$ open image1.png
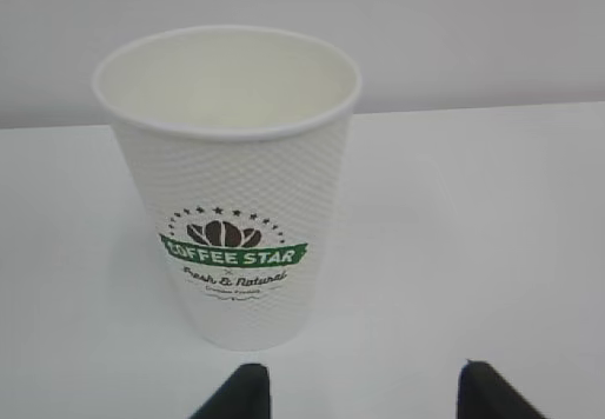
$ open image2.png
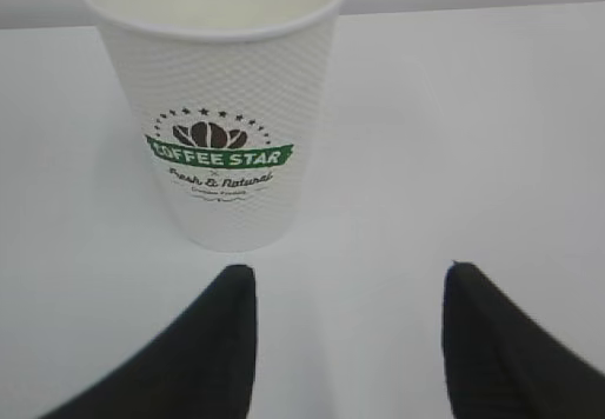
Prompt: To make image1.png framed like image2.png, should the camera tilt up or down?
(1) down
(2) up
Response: 1

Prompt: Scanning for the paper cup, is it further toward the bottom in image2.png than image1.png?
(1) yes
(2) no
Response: 2

